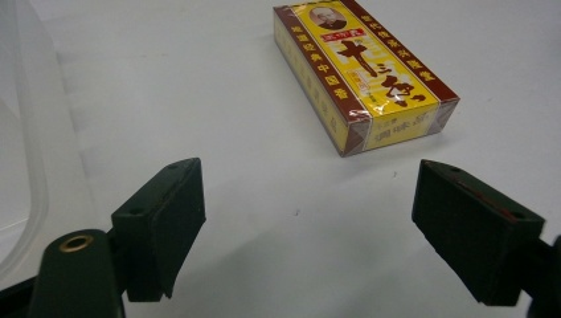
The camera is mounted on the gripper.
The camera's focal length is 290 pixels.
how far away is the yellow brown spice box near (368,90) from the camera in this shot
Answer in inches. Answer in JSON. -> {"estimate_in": 5.4}
